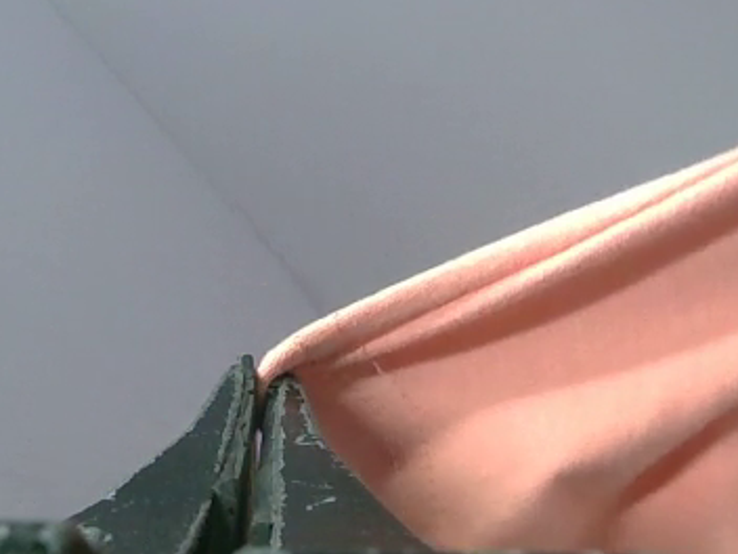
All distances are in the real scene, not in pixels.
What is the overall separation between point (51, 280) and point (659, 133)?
0.53 m

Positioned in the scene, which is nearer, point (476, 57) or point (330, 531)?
point (330, 531)

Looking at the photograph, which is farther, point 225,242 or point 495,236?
point 495,236

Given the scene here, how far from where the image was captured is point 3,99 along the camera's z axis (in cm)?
55.9

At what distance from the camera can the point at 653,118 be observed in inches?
29.05

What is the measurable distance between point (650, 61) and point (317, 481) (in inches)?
27.06

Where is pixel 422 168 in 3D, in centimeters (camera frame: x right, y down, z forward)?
(4.8, -10.0, 77.1)

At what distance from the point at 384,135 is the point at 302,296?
19.9cm

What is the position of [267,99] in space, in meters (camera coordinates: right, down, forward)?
(-0.090, -0.156, 0.720)

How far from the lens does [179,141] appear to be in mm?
745

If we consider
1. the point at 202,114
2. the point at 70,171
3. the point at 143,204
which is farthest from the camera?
the point at 202,114

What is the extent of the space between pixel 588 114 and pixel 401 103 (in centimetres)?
16.3

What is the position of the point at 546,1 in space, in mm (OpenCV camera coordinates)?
(140, -219, 668)

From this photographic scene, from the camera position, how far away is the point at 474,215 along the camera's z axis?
31.64 inches

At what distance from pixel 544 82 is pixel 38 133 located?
41.5 cm

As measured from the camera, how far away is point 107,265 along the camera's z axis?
1.905 ft

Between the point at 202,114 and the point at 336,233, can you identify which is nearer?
the point at 202,114

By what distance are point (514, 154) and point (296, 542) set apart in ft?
2.34

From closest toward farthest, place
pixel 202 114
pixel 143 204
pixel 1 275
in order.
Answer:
pixel 1 275, pixel 143 204, pixel 202 114

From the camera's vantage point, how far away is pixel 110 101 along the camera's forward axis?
67.3 centimetres

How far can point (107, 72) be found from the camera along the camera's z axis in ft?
2.27

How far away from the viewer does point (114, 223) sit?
1.996ft

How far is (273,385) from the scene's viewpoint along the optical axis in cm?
13.2
